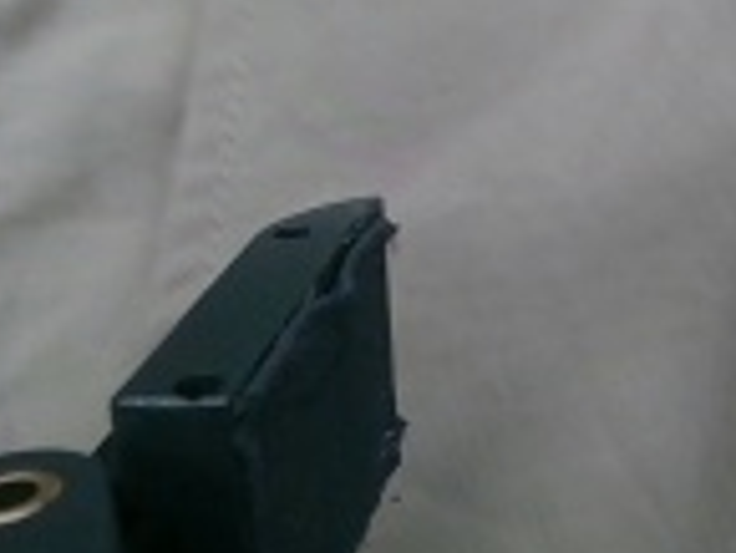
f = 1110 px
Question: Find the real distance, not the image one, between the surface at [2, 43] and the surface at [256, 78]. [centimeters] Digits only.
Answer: 3.2

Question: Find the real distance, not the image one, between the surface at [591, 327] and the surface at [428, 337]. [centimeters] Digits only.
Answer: 1.6

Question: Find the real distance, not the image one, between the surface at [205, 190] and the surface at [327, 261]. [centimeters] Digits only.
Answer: 4.0

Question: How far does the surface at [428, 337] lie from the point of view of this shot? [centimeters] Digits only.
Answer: 10.8

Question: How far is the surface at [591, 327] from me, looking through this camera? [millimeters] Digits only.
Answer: 106

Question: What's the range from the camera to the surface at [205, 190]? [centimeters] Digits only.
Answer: 12.6

